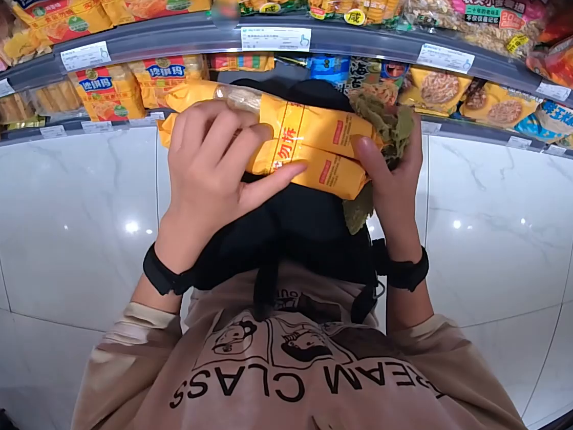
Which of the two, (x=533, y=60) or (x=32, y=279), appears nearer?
(x=533, y=60)

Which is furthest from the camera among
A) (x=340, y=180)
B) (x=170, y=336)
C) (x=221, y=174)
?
(x=170, y=336)

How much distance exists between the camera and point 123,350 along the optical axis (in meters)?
0.273

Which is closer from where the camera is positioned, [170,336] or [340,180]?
[340,180]

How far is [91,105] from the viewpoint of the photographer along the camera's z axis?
568 millimetres

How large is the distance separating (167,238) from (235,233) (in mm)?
186

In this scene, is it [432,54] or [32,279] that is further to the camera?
[32,279]

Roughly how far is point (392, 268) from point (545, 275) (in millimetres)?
1137

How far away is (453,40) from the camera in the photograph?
364 mm

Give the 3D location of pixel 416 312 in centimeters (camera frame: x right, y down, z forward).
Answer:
(15.4, 11.6, 34.1)

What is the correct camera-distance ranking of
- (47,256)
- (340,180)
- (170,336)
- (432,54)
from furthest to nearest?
(47,256) → (432,54) → (170,336) → (340,180)

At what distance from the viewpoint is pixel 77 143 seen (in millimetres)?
833

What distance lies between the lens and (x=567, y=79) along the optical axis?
29.8 centimetres

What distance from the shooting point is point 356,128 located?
256 mm

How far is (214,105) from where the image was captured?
0.223 meters

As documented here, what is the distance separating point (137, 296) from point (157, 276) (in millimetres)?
50

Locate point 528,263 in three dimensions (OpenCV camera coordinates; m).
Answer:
(0.924, 0.188, 0.932)

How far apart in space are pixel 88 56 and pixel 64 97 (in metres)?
0.294

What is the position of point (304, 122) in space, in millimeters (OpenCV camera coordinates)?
(15, -78, 258)

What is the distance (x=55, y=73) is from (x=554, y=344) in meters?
2.037

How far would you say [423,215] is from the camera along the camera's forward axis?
2.942ft

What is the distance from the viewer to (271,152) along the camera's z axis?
265mm

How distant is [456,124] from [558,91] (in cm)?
31.7
